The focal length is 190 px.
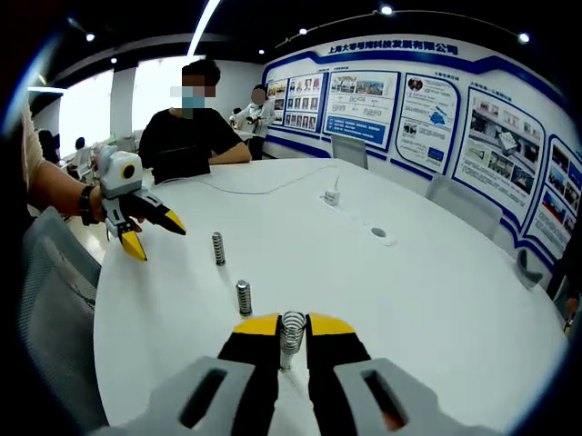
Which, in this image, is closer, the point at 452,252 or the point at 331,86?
the point at 452,252

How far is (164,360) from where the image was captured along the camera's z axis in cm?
13.6

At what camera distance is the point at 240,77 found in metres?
3.431

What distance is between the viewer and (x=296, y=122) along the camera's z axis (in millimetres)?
3190

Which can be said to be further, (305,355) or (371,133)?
(371,133)

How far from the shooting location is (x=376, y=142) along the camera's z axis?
6.699 ft

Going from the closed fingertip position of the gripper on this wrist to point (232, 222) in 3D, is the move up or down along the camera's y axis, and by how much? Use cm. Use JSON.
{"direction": "up", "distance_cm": 6.5}

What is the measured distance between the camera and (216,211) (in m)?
0.433

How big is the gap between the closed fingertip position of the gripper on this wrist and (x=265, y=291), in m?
0.142

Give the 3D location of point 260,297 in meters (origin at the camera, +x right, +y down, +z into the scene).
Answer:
(-0.046, 0.100, 0.246)

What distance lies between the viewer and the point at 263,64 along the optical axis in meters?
3.479

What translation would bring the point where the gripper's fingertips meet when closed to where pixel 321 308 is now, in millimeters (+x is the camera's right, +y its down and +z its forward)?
(33, 53, 117)

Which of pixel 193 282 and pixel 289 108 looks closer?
pixel 193 282

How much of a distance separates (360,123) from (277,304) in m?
2.528

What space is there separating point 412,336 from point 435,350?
4.8cm

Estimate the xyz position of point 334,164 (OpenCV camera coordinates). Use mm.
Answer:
(223, -332, 1017)

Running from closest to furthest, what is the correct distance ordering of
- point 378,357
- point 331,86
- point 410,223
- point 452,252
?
point 378,357, point 452,252, point 410,223, point 331,86

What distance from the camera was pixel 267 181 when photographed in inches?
25.44

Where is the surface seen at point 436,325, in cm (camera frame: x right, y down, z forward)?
(22.4, 16.0, 20.9)

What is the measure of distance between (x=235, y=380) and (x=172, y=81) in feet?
15.418

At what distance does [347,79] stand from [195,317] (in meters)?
2.921

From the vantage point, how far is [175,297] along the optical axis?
0.216m

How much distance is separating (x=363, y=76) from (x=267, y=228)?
8.416 feet

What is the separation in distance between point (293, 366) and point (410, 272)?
0.283 m

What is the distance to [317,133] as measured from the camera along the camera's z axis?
283.3cm

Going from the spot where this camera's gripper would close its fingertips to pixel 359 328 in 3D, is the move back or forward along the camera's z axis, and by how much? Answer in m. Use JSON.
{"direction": "forward", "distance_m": 0.089}

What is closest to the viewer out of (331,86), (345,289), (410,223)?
(345,289)
